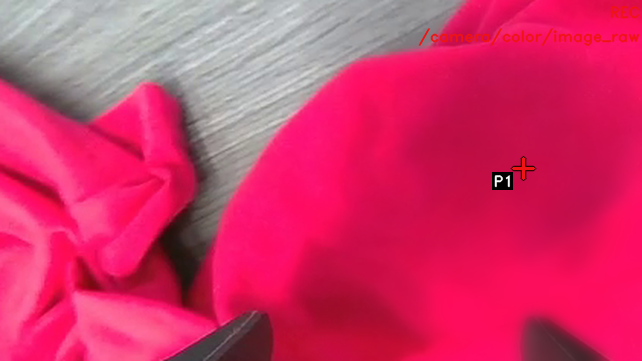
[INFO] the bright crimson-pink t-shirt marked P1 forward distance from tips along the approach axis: 39 mm
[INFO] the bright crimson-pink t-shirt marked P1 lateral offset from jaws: right: 35 mm
